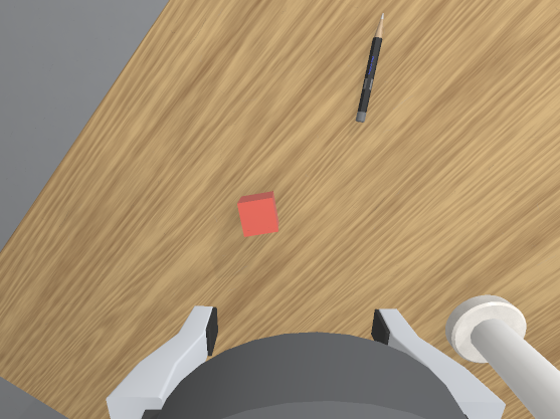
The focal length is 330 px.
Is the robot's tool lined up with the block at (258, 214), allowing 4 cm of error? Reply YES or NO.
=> YES
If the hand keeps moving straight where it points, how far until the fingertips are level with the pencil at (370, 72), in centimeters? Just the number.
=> 23.7
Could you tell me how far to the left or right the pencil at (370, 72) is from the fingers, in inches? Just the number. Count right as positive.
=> 3.3
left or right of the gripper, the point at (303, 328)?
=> right
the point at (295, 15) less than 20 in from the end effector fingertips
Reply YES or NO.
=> YES
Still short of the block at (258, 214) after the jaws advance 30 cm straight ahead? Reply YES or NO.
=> NO
